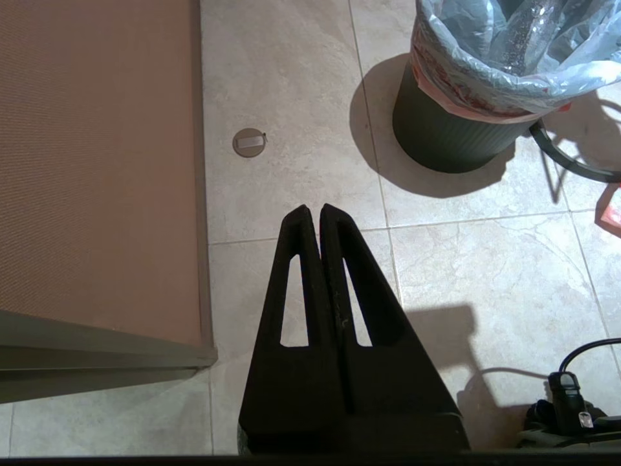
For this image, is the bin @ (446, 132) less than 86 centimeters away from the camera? Yep
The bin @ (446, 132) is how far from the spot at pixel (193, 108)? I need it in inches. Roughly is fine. Around 16 inches.
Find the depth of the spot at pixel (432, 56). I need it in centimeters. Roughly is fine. 50 centimeters, roughly.
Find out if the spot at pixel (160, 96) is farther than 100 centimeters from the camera Nope
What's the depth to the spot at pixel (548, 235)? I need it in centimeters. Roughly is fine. Maybe 73 centimeters.
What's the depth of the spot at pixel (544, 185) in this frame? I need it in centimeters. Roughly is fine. About 77 centimeters.
